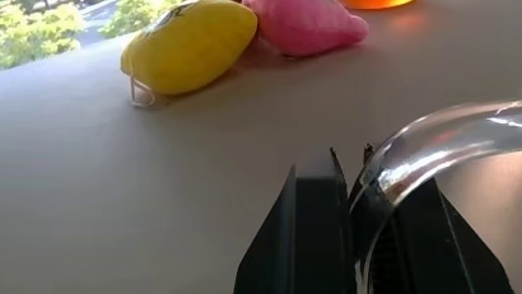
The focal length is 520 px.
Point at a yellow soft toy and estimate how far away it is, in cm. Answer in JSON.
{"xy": [175, 56], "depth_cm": 33.4}
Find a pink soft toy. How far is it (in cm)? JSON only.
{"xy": [302, 21], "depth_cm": 36.6}
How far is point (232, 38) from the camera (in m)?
0.349
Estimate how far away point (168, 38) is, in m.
0.336
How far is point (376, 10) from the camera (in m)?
0.472
